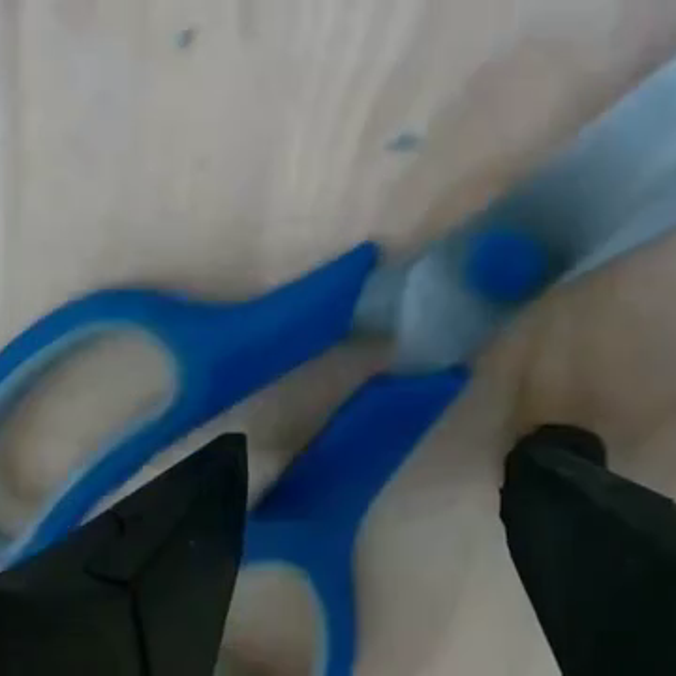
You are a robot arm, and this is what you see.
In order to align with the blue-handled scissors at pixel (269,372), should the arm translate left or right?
Left!

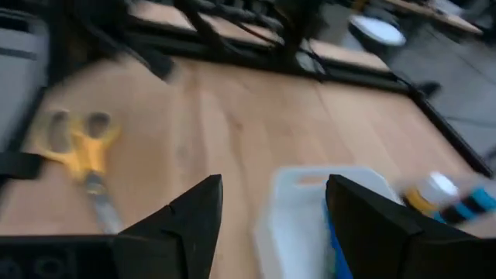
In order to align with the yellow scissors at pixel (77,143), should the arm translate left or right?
Left!

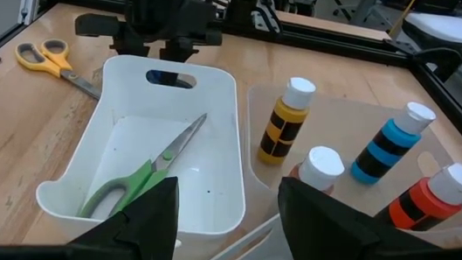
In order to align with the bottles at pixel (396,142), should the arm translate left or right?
Right!

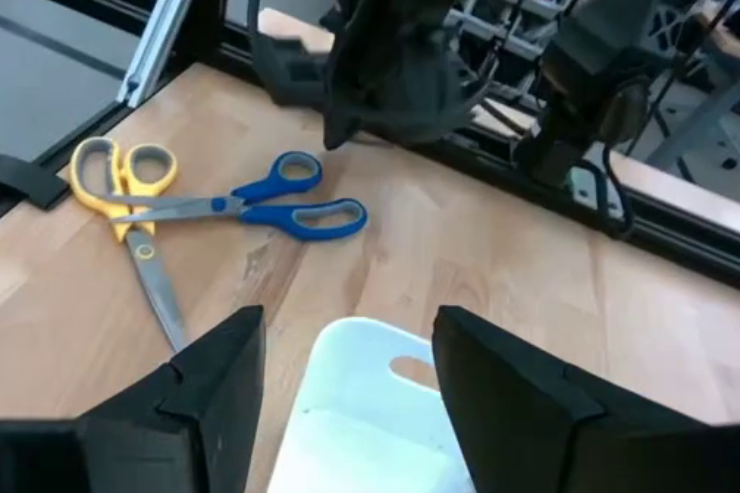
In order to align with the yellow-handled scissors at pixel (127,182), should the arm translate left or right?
Left!

